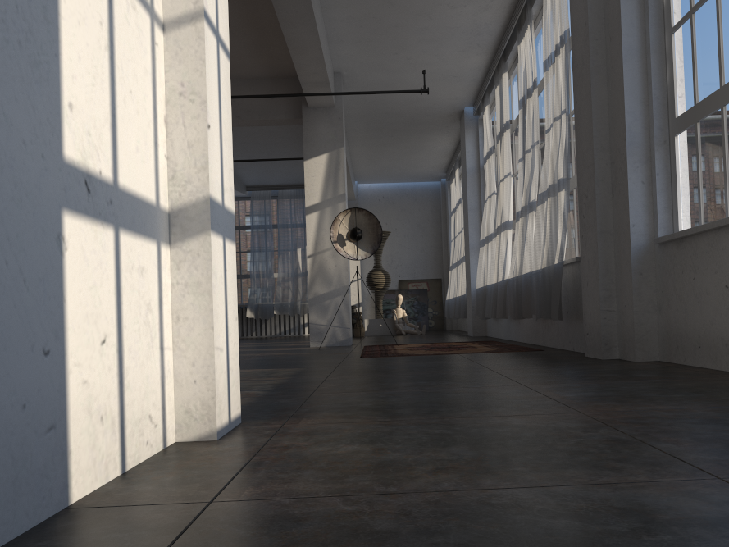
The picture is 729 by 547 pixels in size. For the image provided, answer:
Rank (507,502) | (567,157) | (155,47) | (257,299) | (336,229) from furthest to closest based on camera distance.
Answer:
(257,299)
(336,229)
(567,157)
(155,47)
(507,502)

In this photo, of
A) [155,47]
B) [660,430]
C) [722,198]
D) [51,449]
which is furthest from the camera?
[722,198]

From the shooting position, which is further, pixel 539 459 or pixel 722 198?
pixel 722 198

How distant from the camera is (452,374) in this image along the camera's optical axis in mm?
4620

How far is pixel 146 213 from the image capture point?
2200 mm

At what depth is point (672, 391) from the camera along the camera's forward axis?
3159mm

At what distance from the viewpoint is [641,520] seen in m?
1.25

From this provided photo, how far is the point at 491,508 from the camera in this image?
138 centimetres

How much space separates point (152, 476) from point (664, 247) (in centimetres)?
406

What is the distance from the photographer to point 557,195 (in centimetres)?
685

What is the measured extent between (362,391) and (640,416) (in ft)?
5.31

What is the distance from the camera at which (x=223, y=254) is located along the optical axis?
102 inches

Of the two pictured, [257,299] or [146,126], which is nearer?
[146,126]

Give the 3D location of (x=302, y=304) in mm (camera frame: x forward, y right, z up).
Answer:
(18652, -1561, -801)

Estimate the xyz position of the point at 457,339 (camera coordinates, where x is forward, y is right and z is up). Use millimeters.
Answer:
(11087, 1441, -1023)

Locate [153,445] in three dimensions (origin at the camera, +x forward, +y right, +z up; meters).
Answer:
(2.16, -0.62, -0.51)

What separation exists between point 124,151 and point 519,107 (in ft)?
24.4

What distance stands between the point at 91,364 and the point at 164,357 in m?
0.57

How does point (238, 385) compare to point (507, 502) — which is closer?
point (507, 502)

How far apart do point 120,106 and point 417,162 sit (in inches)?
600

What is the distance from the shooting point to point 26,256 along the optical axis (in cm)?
146

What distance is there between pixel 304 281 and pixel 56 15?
57.1ft

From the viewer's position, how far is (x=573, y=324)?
22.0ft
